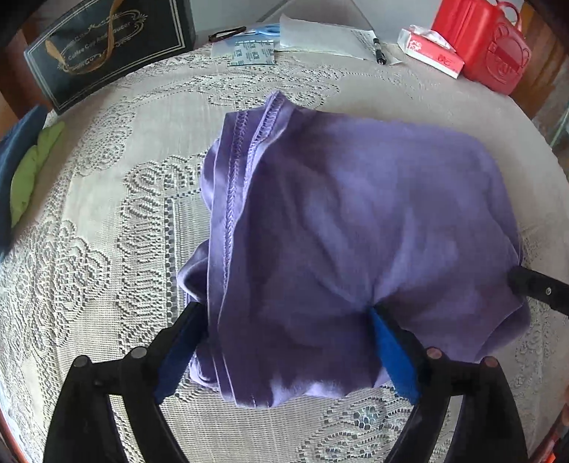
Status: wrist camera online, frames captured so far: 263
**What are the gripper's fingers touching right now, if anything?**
The gripper's fingers appear to be touching the purple cloth.

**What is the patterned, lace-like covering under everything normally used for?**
It is normally used to cover and protect a table and make it look nice.

**Give the depth of the purple garment at [359, 223] relative to the camera. Report lengths in metres. Roughly is fine.**
0.11

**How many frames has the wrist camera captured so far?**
263 frames

**From the camera, how far is the surface at [95, 211], in metres? Roughly is fine.**
0.14

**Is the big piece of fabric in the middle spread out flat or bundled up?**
It is loosely folded and bundled up rather than spread out flat.

